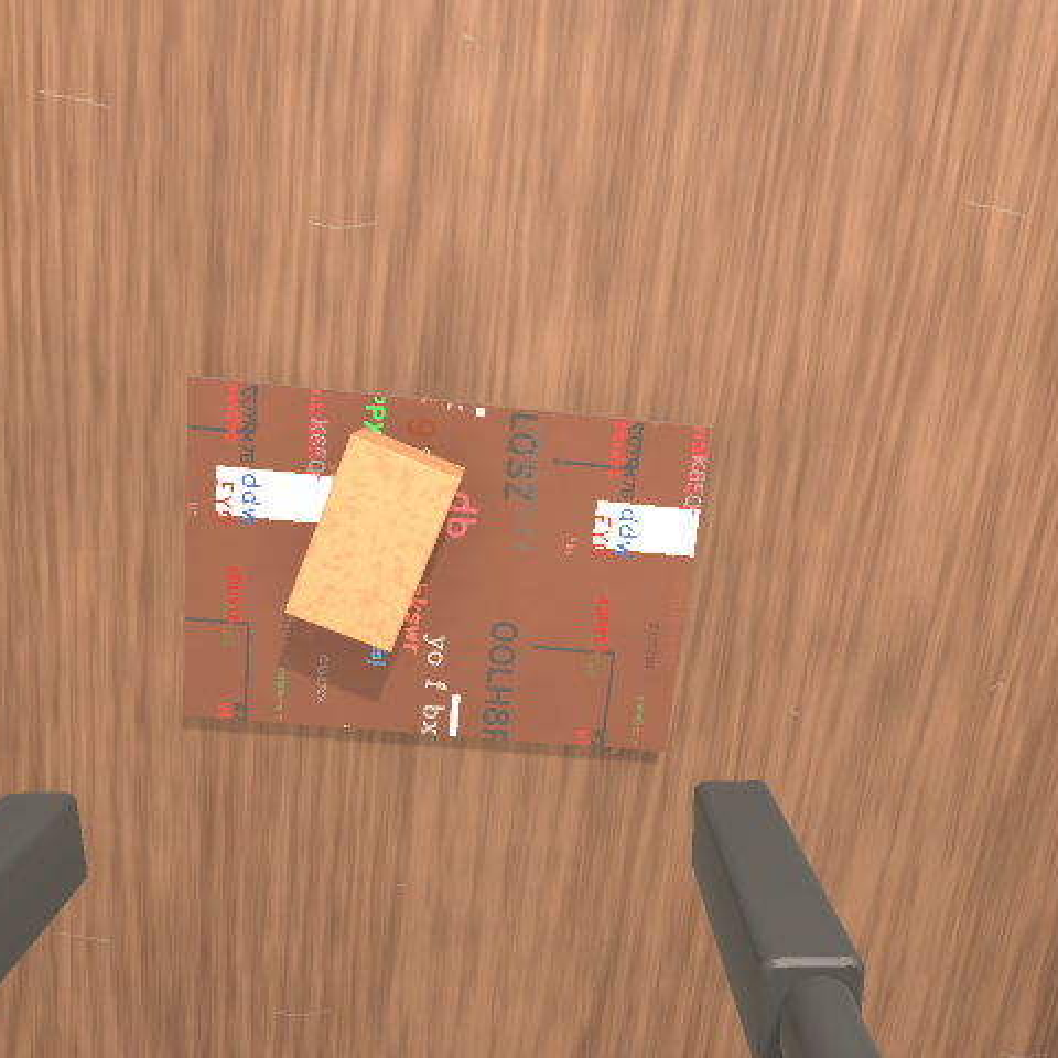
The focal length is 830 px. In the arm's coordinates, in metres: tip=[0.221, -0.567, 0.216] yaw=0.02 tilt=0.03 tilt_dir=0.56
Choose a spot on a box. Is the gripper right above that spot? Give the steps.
Box: pixel (373, 538)
Going straight down, the gripper lands at: (467, 511)
Error right in the picture ≈ -0.031 m
Error up in the picture ≈ -0.003 m
Picture right, in the arm's axes = (cos(yaw), sin(yaw)) = (cos(0.02), sin(0.02)) = (1.000, 0.020)
Picture up, in the arm's axes = (-sin(yaw), cos(yaw)) = (-0.020, 1.000)
Move = error right * picture right + error up * picture up = -0.031 * (1.000, 0.020) + (-0.003) * (-0.020, 1.000) = (-0.031, -0.004) m
Goal = tip + move = (0.221, -0.567) + (-0.031, -0.004) = (0.190, -0.571) m
Length of the move = sqrt((-0.031)^2 + (-0.004)^2) = 0.031 m
Lined up (within 0.02 m)? 0.031 >= 0.02, so no
